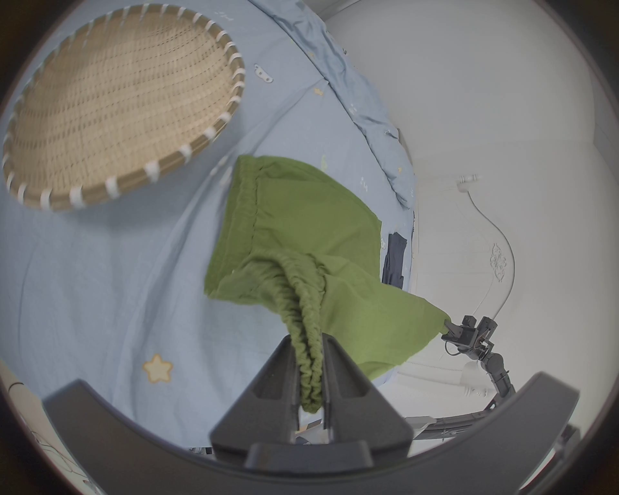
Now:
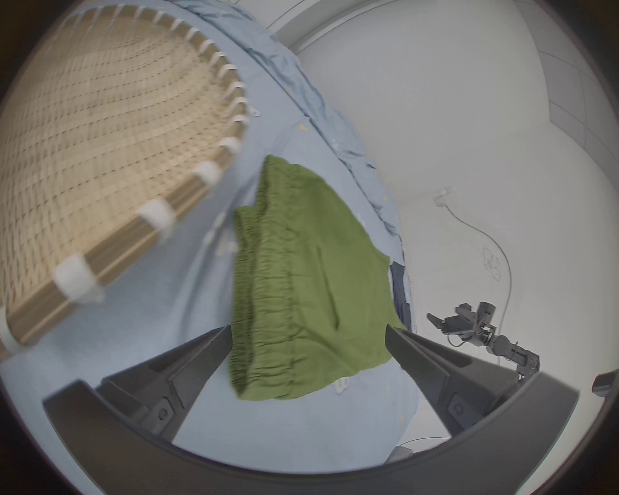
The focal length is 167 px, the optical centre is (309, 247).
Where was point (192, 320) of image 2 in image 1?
[194, 223]
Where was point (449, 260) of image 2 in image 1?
[457, 247]
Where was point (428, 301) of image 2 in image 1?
[426, 281]
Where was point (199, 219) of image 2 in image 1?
[209, 160]
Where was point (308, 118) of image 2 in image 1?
[326, 82]
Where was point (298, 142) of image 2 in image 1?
[307, 105]
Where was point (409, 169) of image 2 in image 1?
[440, 148]
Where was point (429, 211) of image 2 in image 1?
[450, 194]
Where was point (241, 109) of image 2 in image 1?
[237, 91]
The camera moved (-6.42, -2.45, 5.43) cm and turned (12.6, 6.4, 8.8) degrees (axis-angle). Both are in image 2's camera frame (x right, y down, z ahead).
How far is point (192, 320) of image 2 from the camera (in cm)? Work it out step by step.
In image 1: (194, 223)
Lens distortion: too large to triangulate
Estimated depth: about 9.2 cm
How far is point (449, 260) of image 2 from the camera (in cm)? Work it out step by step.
In image 1: (457, 247)
Lens distortion: too large to triangulate
Estimated depth: about 86.9 cm
